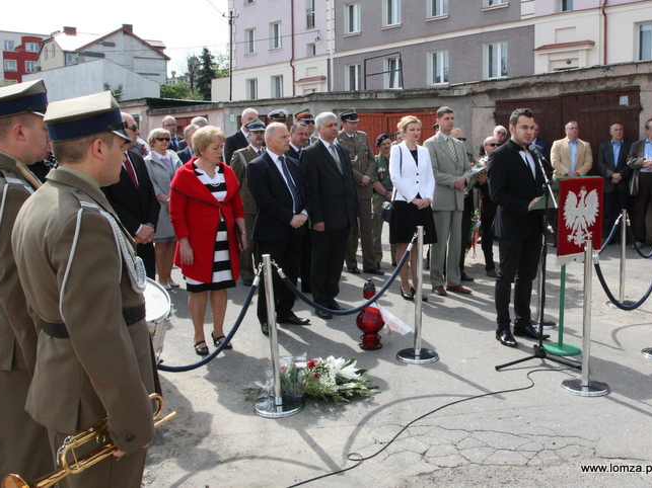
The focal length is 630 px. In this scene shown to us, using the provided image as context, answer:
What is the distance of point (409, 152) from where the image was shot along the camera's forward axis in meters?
7.54

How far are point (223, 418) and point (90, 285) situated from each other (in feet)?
8.88

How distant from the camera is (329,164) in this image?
23.0 ft

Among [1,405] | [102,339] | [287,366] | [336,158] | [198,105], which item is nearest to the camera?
[102,339]

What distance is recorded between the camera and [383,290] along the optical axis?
5.45 metres

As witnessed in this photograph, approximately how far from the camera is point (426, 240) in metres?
7.54

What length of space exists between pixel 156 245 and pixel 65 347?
623cm

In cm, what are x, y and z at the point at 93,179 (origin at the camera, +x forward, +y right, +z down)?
(236, -87, -24)

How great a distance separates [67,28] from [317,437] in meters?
69.7

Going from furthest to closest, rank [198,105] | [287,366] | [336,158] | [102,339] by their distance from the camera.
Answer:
[198,105] > [336,158] > [287,366] > [102,339]

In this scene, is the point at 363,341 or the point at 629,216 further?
the point at 629,216

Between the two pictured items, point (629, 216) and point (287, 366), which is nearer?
point (287, 366)

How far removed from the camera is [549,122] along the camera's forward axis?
43.0 ft

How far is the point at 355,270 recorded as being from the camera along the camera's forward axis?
946 centimetres

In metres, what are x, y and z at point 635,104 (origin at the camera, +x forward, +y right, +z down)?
(11.73, 5.79, -2.61)

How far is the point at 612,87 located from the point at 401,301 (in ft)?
24.0

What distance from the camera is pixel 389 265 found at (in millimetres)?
9957

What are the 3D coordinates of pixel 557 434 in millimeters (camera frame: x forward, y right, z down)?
(4154, 1532, 1267)

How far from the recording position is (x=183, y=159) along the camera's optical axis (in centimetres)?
1000

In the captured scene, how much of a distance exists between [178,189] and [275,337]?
5.78 ft

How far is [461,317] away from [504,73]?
23.2 m

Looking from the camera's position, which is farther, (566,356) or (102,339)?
(566,356)

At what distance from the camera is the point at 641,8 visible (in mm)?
23764
